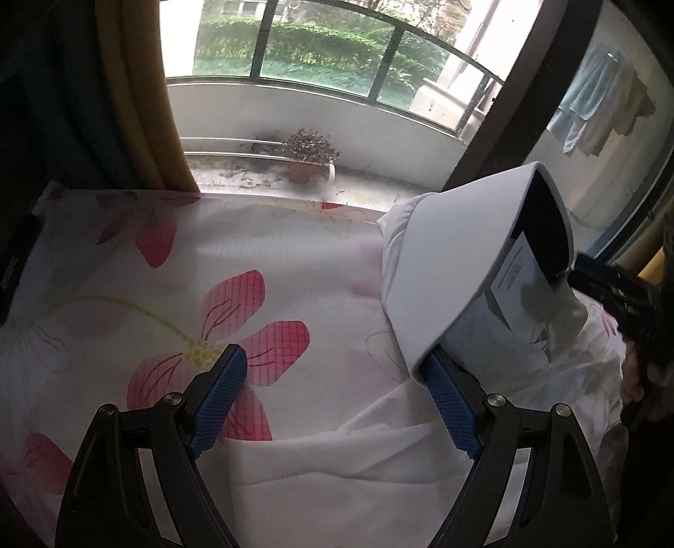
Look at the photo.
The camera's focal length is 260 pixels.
farther target (point (362, 73), point (503, 92)) ... point (362, 73)
point (109, 275) distance from point (312, 419) ... 6 inches
distance from point (362, 73) to point (203, 368) ... 68 inches
point (240, 303) behind point (203, 368) (depth) ... 1 inch
point (316, 409) distance from point (503, 92) ... 14 inches
